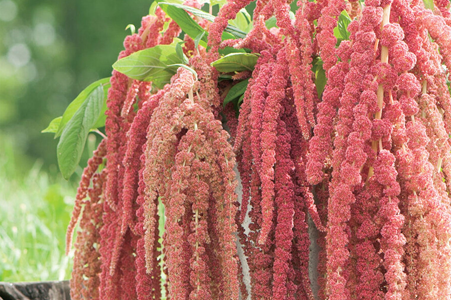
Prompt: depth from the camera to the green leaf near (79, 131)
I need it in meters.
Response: Roughly 1.46 m from the viewpoint.

